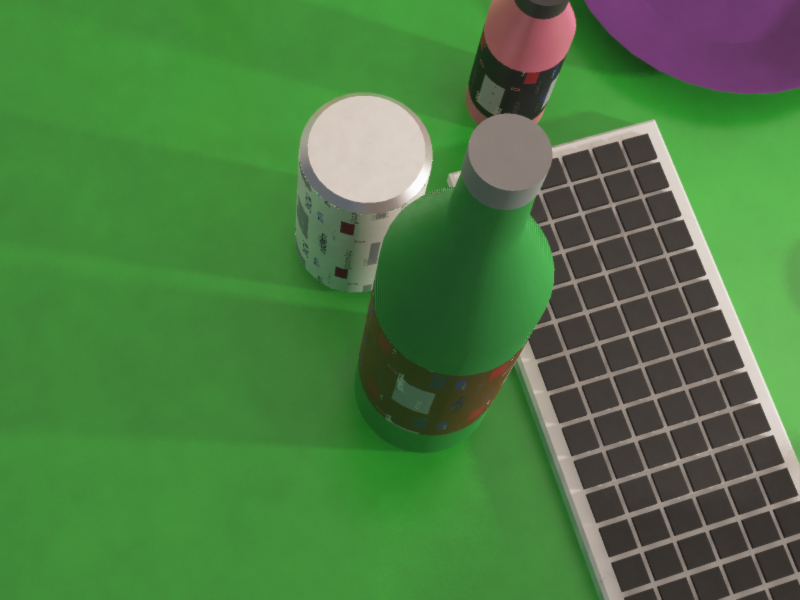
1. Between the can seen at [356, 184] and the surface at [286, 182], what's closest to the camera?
the can seen at [356, 184]
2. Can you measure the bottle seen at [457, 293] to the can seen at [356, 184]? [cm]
approx. 13.5 centimetres
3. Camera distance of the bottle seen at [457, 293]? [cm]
approx. 56.1 centimetres
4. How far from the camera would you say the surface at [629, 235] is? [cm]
approx. 79.6 centimetres
